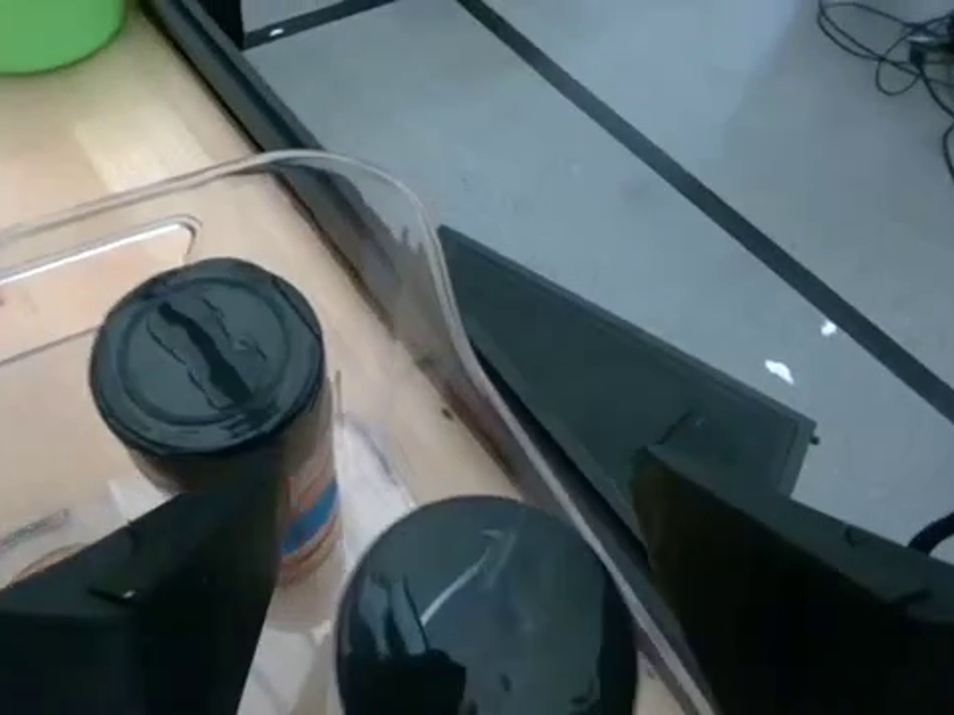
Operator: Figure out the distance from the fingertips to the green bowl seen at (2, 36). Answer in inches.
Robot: 12.5 inches
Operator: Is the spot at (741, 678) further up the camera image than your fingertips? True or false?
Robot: false
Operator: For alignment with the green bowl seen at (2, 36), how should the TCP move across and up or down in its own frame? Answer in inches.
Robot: 7.6 inches to the left and 3.7 inches up
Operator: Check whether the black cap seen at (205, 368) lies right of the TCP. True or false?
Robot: false
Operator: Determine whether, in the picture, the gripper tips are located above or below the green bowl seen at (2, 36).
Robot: below
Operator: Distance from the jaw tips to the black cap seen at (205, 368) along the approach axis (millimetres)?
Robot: 12 millimetres
